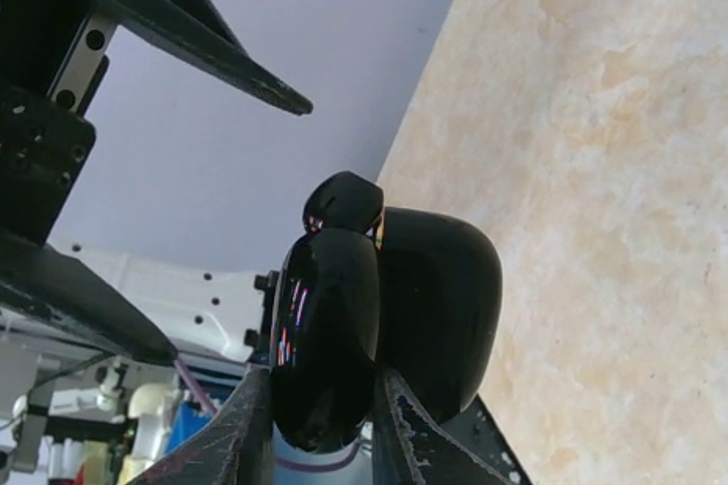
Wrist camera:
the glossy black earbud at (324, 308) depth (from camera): 0.13 meters.
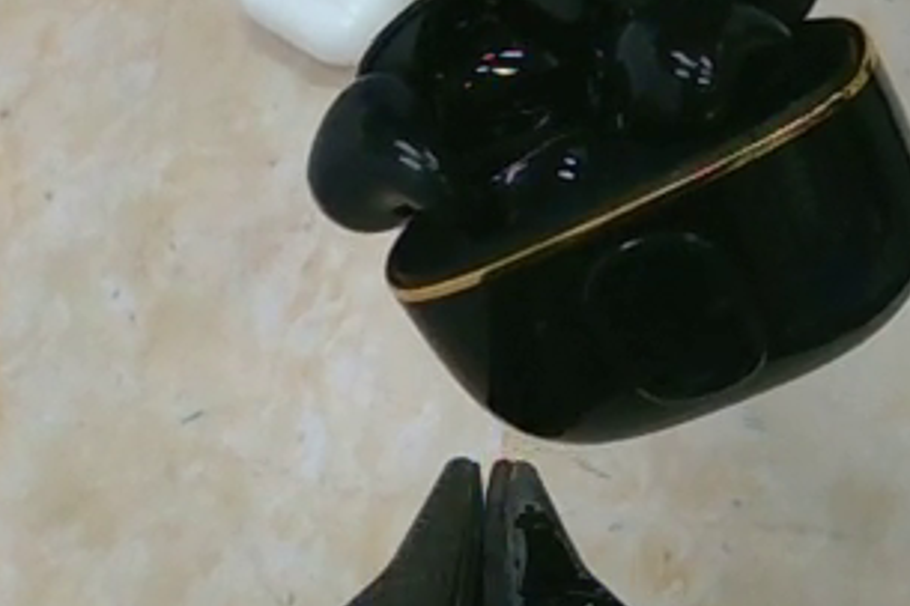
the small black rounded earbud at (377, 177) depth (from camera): 0.14 meters.
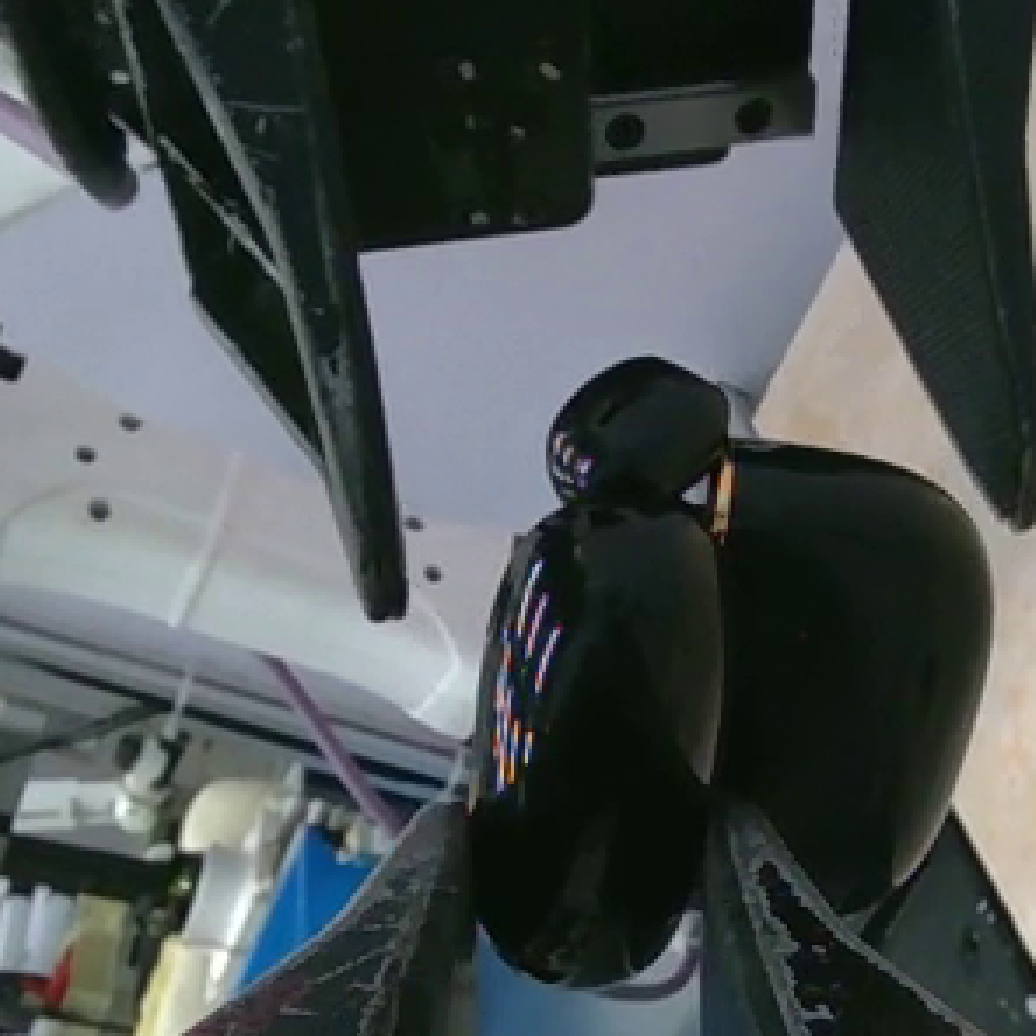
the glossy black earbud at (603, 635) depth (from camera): 0.13 meters.
